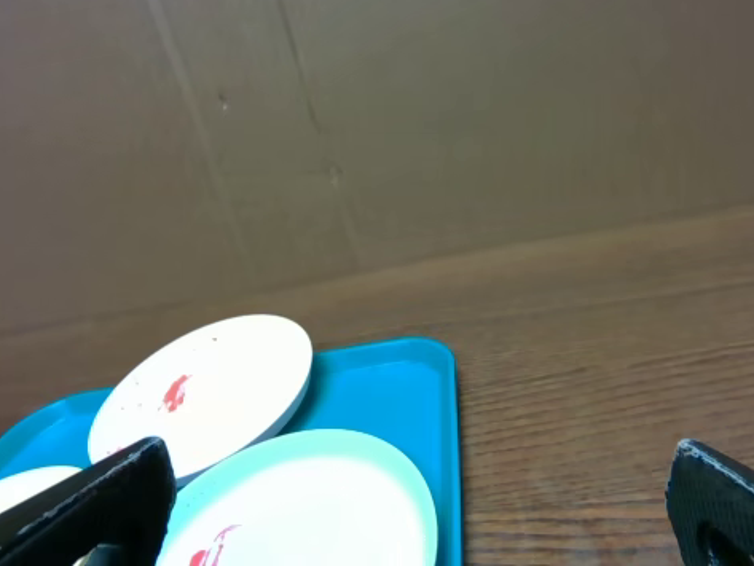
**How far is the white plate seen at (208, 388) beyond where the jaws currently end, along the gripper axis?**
Roughly 30.2 centimetres ahead of the tips.

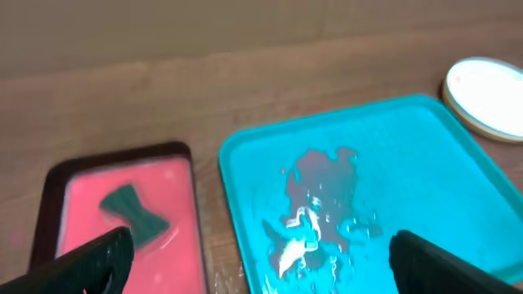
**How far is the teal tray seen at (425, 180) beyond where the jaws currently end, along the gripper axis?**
Roughly 27.1 centimetres ahead of the tips.

